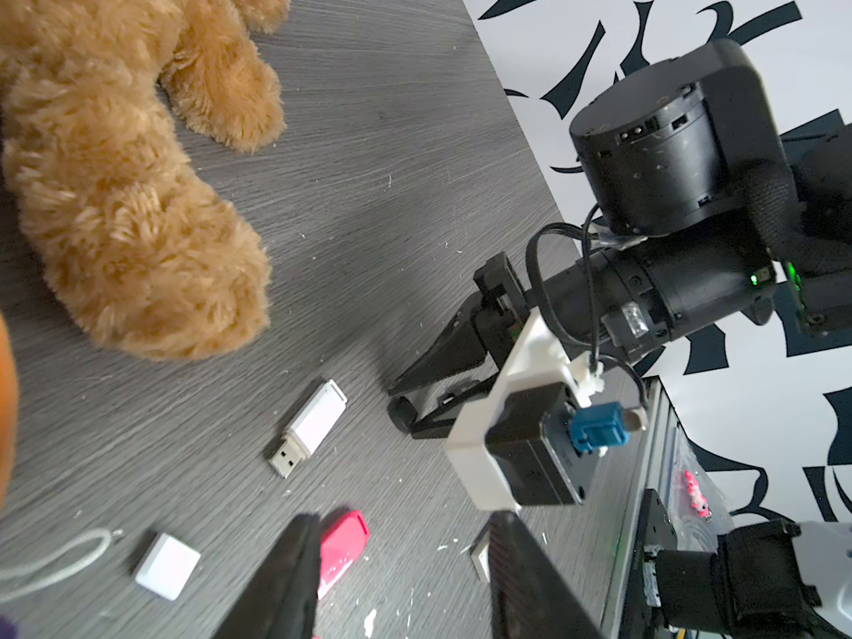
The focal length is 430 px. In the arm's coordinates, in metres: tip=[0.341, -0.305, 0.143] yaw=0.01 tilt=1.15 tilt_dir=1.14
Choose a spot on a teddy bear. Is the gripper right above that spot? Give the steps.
Teddy bear: at (117, 192)
Where the gripper would land: (192, 546)
Offset right in the image ≈ -0.068 m
Offset up in the image ≈ 0.088 m
Image right, in the arm's axes = (cos(yaw), sin(yaw)) = (cos(0.01), sin(0.01)) = (1.000, 0.010)
Image up, in the arm's axes = (-sin(yaw), cos(yaw)) = (-0.010, 1.000)
Move = offset right · image right + offset up · image up = -0.068 · (1.000, 0.010) + 0.088 · (-0.010, 1.000) = (-0.069, 0.087) m
Target = tip + move = (0.341, -0.305) + (-0.069, 0.087) = (0.272, -0.218) m
Length of the move = √((-0.069)² + 0.087²) = 0.111 m
Lined up (within 0.02 m)? 0.111 ≥ 0.02, so no
